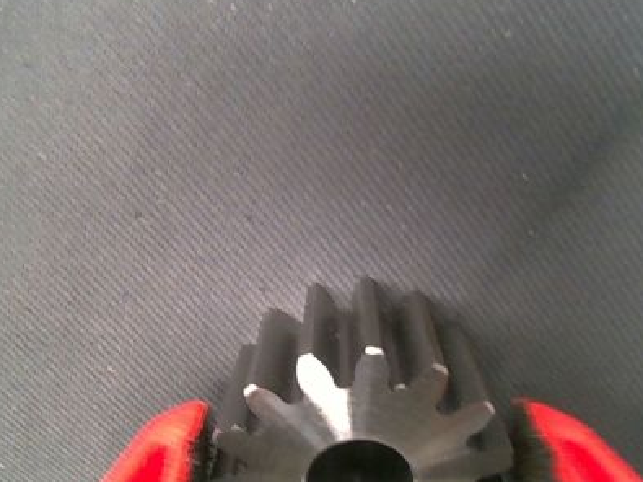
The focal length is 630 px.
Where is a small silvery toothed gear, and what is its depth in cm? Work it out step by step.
Location: (363, 446)
Edge pixels: (217, 425), (512, 451)
Size in the image = √((512 − 217)² + (451 − 425)²) = 296 px
True size ≈ 3.8 cm
Depth = focal length × true size / size in the image = 630 × 3.8 / 296 = 8.1 cm
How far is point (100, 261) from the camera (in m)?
0.100
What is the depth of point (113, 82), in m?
0.090
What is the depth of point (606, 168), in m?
0.092
